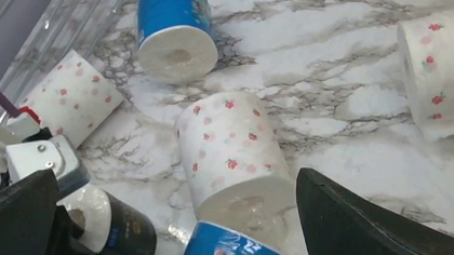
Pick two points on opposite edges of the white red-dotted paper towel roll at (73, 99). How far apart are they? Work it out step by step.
True span ≈ 10.4 cm
Edges: (48, 74), (99, 125)
Apparent span = √((99 - 48)² + (125 - 74)²) = 72 px
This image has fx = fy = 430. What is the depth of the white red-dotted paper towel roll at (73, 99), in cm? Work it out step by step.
Distance = focal length · true span / apparent span = 430 · 10.4 / 72 = 62.1 cm
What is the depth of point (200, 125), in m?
0.455
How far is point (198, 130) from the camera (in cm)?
45.5
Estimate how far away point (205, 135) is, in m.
0.446
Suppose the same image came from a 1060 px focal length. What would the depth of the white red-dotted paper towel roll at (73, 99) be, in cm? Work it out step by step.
Distance = focal length · true span / apparent span = 1060 · 10.4 / 72 = 153.1 cm
